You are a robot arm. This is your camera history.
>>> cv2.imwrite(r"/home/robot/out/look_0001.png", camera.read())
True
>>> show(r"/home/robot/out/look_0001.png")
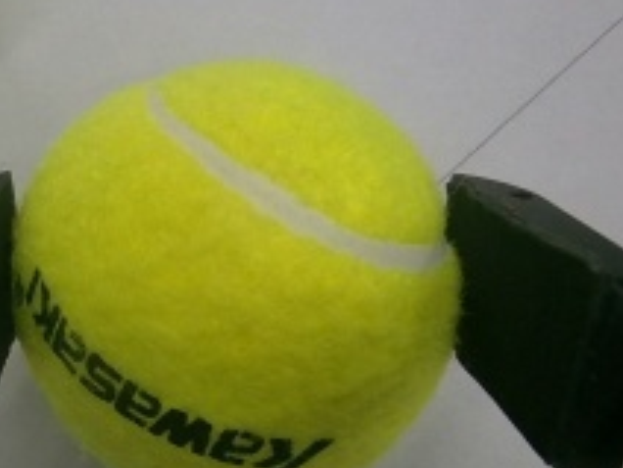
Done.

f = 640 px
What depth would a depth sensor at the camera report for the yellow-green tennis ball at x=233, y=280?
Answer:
80 mm
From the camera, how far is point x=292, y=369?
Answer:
81 mm
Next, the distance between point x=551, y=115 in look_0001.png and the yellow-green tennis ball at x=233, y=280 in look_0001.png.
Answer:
123 mm
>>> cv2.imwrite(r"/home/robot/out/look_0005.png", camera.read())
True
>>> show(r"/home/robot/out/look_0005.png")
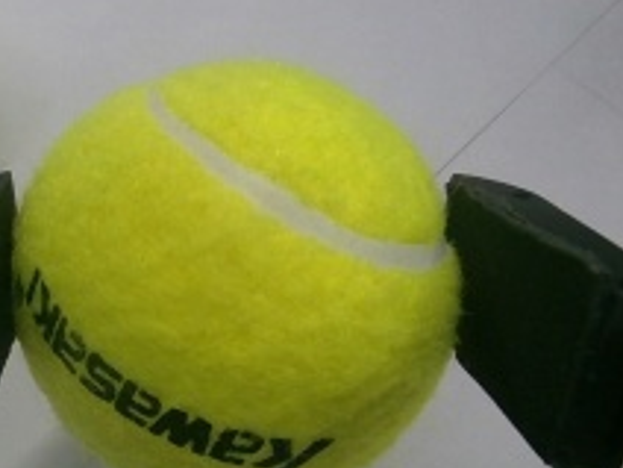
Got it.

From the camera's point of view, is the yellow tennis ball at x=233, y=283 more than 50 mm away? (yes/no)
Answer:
yes
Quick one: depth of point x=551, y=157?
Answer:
241 mm
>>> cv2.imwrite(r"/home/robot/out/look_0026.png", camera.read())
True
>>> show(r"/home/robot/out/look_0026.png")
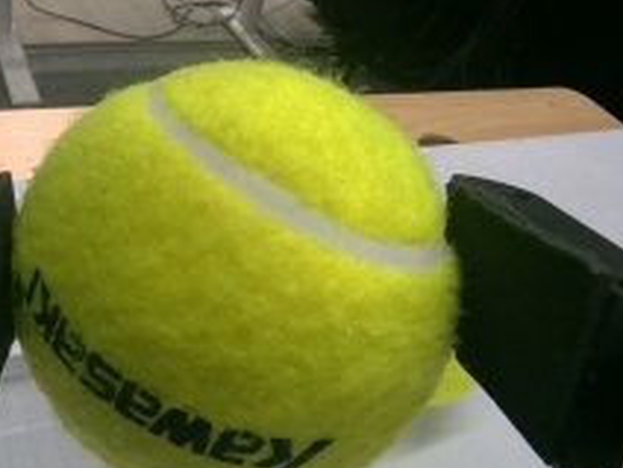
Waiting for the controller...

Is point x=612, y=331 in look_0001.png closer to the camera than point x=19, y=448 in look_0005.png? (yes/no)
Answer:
yes
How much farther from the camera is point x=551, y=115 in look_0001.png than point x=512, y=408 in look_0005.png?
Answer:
78 mm
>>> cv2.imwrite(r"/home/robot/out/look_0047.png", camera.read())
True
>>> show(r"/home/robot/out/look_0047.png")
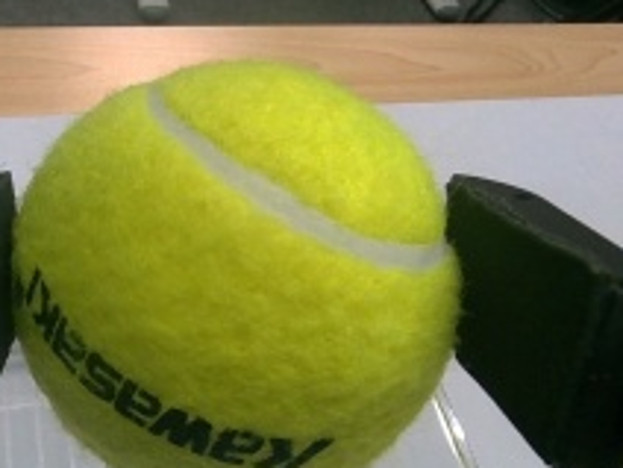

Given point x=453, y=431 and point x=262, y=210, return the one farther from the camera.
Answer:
point x=453, y=431
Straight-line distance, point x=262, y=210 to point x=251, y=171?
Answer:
6 mm
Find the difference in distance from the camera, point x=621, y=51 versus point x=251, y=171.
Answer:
446 mm
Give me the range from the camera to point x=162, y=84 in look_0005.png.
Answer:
95 mm
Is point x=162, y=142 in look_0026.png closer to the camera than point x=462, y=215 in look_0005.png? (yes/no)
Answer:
yes
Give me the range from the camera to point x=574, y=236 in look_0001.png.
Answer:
93 mm
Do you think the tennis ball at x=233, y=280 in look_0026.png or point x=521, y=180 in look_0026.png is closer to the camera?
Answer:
the tennis ball at x=233, y=280 in look_0026.png
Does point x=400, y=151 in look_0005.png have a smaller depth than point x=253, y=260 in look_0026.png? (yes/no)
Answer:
no
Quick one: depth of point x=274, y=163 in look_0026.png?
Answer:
87 mm
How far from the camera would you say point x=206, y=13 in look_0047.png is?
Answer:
1605 mm
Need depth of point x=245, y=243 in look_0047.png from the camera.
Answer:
81 mm
